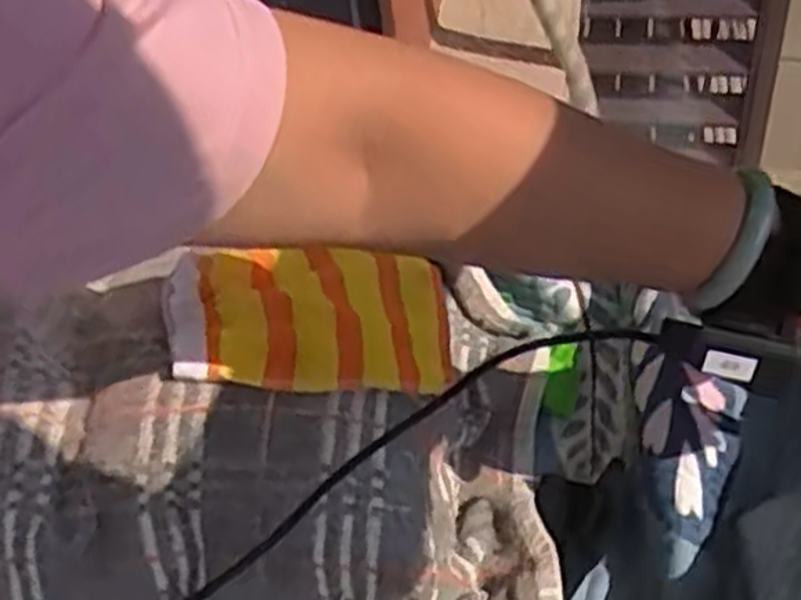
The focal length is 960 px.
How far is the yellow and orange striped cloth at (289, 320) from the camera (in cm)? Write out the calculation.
Edge pixels: (164, 319), (449, 324)
True size ~ 18.1 cm
Size in the image = sqrt((449 - 164)**2 + (324 - 319)**2) = 285 px
Distance from the camera = focal length * true size / size in the image = 960 * 18.1 / 285 = 61.0 cm
